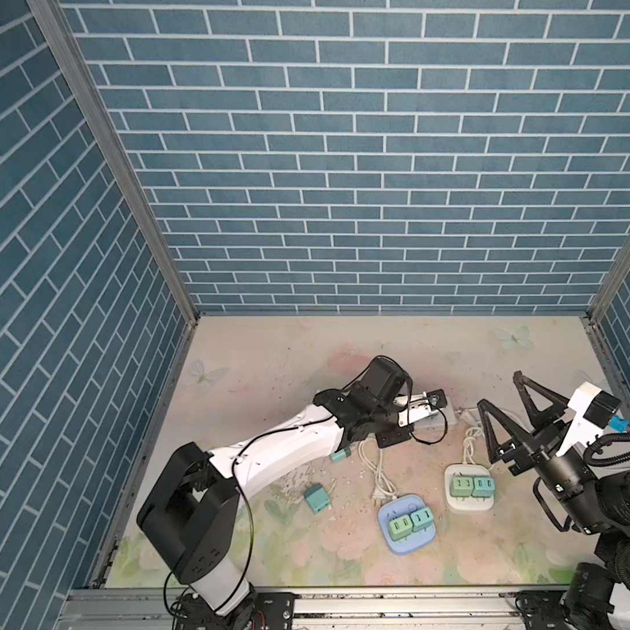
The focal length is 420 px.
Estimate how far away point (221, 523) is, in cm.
44.2
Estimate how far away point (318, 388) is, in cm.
107.3
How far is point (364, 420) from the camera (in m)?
0.623
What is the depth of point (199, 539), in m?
0.434
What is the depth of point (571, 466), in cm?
52.7
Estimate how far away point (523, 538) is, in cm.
84.6
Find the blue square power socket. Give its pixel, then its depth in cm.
(421, 540), 81.3 cm
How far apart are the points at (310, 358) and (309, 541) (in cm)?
46.7
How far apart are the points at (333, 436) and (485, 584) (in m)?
0.461
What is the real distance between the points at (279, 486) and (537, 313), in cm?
88.5
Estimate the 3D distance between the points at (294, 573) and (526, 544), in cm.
45.3
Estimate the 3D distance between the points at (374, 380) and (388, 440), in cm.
16.0
